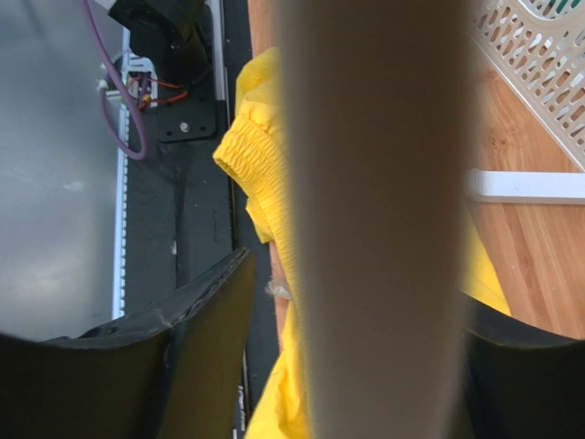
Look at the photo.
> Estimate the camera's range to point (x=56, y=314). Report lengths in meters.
0.425 metres
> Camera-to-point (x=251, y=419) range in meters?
0.352 metres
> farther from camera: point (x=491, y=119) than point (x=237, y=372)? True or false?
True
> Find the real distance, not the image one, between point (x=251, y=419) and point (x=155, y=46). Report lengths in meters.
0.376 metres
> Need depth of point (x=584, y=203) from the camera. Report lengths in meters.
0.396 metres
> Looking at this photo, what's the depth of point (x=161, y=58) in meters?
0.432 metres
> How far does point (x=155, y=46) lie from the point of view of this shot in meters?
0.414 metres
